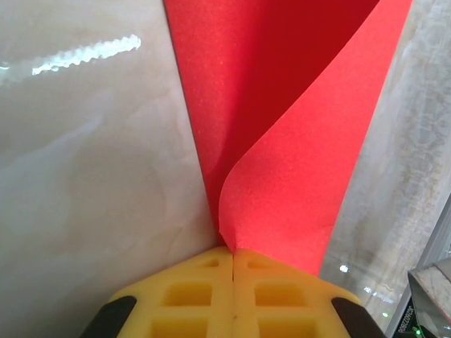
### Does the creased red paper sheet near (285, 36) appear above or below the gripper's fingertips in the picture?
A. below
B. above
B.

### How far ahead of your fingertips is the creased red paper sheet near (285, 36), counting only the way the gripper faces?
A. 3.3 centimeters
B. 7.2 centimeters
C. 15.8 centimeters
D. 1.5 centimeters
D.

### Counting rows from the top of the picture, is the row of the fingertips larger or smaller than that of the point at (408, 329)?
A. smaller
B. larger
A.

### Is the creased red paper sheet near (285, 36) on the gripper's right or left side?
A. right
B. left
A.

